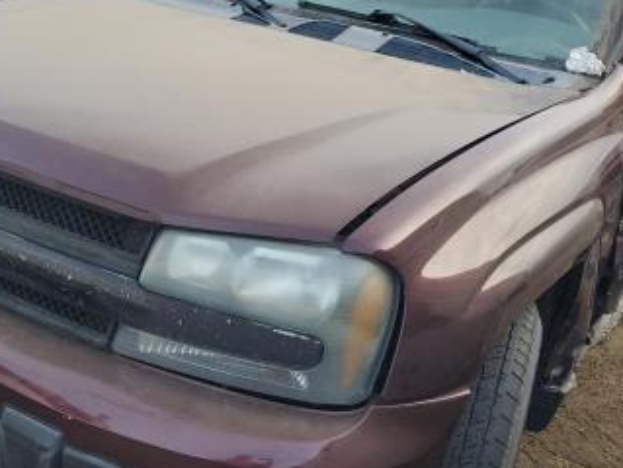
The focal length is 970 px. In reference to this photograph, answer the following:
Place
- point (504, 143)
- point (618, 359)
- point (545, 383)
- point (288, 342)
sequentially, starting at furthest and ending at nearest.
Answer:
point (618, 359) > point (545, 383) > point (504, 143) > point (288, 342)

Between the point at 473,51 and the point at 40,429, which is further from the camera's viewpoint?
the point at 473,51

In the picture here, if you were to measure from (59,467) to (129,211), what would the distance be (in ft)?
1.56

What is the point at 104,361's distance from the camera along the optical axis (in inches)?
69.0

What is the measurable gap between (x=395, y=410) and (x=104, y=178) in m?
0.67

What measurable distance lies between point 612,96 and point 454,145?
2.28ft

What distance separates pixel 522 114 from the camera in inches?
85.7

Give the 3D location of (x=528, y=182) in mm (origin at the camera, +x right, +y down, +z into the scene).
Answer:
(445, -108, 2024)

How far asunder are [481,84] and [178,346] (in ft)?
3.48

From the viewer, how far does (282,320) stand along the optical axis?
5.49 feet

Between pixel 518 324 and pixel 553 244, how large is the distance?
193 mm

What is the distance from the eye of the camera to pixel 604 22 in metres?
2.65

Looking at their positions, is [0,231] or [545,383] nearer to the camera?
[0,231]

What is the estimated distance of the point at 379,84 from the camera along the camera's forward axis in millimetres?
2259

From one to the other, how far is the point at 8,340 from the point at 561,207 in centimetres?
118

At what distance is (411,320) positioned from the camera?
1700 millimetres

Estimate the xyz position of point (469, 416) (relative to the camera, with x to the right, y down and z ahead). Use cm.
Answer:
(33, 38, 204)

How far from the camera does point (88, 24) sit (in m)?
2.57

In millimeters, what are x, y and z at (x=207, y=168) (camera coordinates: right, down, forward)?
(-189, -120, 1759)

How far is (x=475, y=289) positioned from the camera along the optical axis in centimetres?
179

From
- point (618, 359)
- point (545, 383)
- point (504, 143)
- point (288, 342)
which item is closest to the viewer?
point (288, 342)

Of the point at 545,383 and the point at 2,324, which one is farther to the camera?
the point at 545,383

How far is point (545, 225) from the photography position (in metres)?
2.06
